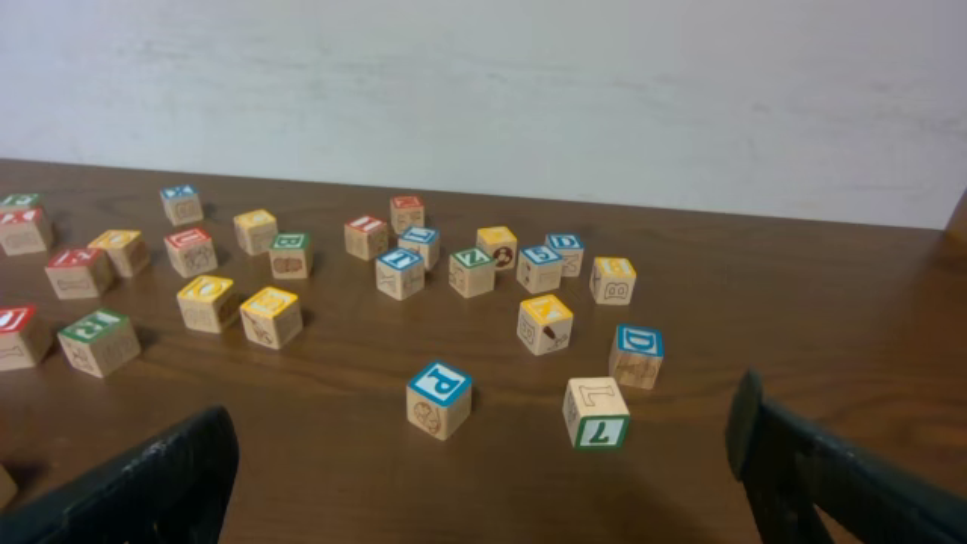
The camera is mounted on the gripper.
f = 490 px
How wide should I open the fingers to get around the cube at x=441, y=386? Reply in plain English.
The cube at x=441, y=386 is roughly 43 mm across.
distance camera the cube at x=441, y=386
Reply in plain English.
The camera sees the cube at x=441, y=386 at a depth of 293 mm.
